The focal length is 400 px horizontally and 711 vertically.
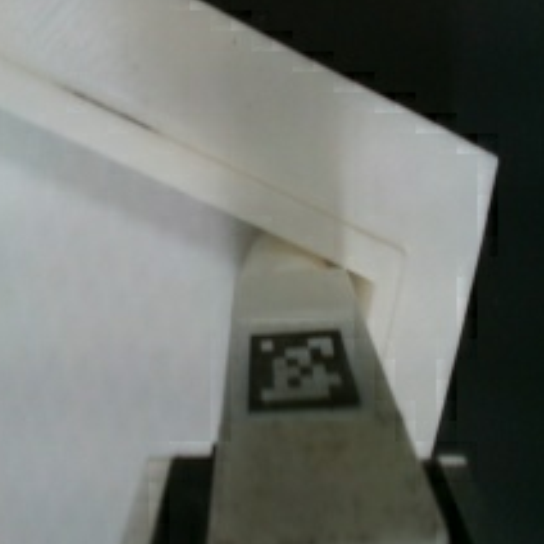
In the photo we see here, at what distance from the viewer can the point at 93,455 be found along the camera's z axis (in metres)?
0.149

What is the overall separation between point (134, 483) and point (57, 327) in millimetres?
42

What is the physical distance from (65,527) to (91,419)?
28 millimetres

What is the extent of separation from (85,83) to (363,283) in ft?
0.261

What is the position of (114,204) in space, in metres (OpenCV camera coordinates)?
(-0.052, -0.013, 0.135)

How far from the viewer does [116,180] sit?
0.133m

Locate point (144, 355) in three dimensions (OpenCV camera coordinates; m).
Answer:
(-0.045, 0.017, 0.144)

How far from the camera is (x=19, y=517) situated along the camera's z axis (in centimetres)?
15.1

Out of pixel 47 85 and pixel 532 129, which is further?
pixel 532 129

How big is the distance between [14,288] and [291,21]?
0.344 ft

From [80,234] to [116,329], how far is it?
0.070 feet

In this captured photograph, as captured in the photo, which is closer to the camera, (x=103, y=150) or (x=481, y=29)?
(x=103, y=150)

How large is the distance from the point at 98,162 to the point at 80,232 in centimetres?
1.5

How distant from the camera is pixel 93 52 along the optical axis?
0.336 feet

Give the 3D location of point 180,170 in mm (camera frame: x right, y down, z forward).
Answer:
(-24, -15, 108)

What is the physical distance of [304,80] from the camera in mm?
105

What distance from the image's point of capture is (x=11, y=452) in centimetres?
14.7

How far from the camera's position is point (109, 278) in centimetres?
13.9

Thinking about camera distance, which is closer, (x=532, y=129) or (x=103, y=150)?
(x=103, y=150)

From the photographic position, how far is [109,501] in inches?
5.99

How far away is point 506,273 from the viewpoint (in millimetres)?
146
